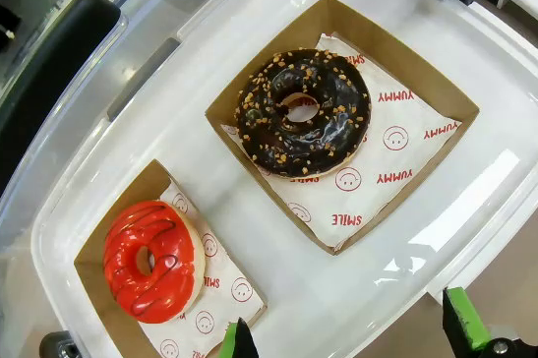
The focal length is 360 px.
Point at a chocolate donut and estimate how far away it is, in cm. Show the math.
Pixel: (288, 148)
Edge pixels: (237, 123), (370, 101)
Span in pixels = sqrt((370 - 237)**2 + (123 - 101)**2) = 135 px
Physical span ~ 9.0 cm
Depth = focal length * physical span / span in pixels = 360 * 9.0 / 135 = 24.0 cm
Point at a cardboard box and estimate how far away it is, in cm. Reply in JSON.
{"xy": [328, 17], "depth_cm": 24.8}
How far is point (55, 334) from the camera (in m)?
0.240
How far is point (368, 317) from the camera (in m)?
0.223
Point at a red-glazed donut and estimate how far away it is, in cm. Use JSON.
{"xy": [157, 297], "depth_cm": 23.5}
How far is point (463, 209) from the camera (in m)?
0.223
